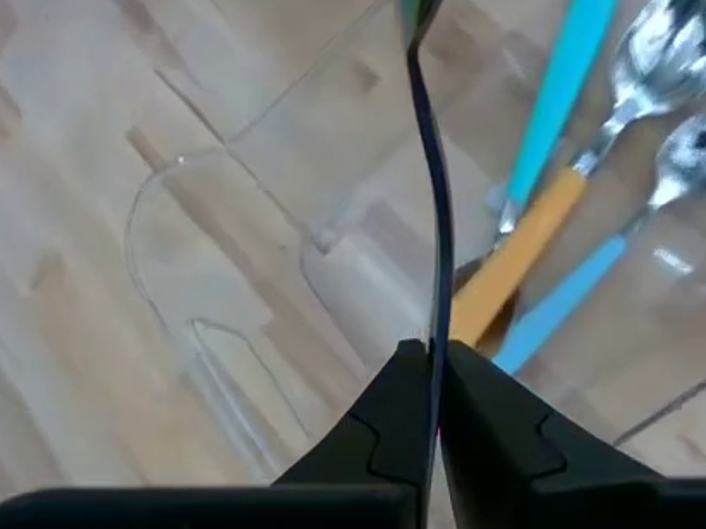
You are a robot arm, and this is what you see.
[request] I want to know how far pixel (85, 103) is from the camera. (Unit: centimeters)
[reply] About 37.3 cm.
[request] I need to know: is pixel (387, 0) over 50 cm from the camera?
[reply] no
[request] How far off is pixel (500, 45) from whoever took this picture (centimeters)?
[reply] Depth: 26.6 cm.
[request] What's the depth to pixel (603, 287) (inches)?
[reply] Roughly 9.5 in.
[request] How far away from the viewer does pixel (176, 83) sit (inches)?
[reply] The depth is 13.6 in.
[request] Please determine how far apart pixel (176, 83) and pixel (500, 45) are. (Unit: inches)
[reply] Looks like 7.6 in.
